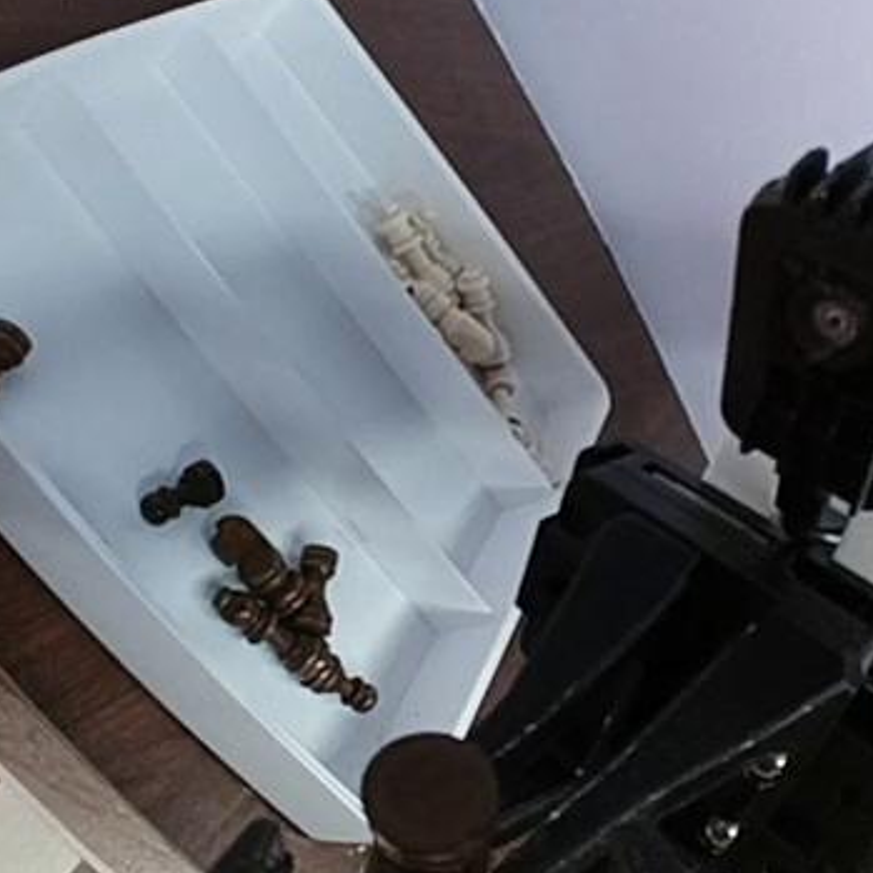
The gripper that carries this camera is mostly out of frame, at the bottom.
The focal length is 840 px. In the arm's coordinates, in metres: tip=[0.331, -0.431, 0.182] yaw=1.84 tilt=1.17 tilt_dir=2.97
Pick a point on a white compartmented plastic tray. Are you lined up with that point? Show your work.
White compartmented plastic tray: at (173, 161)
Where the gripper would land if it went straight down: (452, 862)
Error right in the image ≈ -0.004 m
Error up in the image ≈ 0.252 m
Image right, in the arm's axes = (cos(yaw), sin(yaw)) = (cos(1.84), sin(1.84)) = (-0.266, 0.964)
Image up, in the arm's axes = (-sin(yaw), cos(yaw)) = (-0.964, -0.266)
Move = error right × image right + error up × image up = -0.004 × (-0.266, 0.964) + 0.252 × (-0.964, -0.266) = (-0.242, -0.071) m
Goal = tip + move = (0.331, -0.431) + (-0.242, -0.071) = (0.089, -0.502) m
Distance to move = √((-0.242)² + (-0.071)²) = 0.252 m
Lined up (within 0.02 m)? 0.252 ≥ 0.02, so no
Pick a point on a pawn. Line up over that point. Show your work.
Pawn: at (201, 489)
Where the gripper would land if it went straight down: (452, 862)
Error right in the image ≈ 0.035 m, after correcting for the viewing angle (in raw pixels, the point is left of the landing spot)
Error up in the image ≈ 0.118 m
Image right, in the arm's axes = (cos(yaw), sin(yaw)) = (cos(1.84), sin(1.84)) = (-0.266, 0.964)
Image up, in the arm's axes = (-sin(yaw), cos(yaw)) = (-0.964, -0.266)
Move = error right × image right + error up × image up = 0.035 × (-0.266, 0.964) + 0.118 × (-0.964, -0.266) = (-0.123, 0.002) m
Goal = tip + move = (0.331, -0.431) + (-0.123, 0.002) = (0.208, -0.429) m
Distance to move = √((-0.123)² + 0.002²) = 0.123 m
Lined up before the move (within 0.02 m)? 0.123 ≥ 0.02, so no
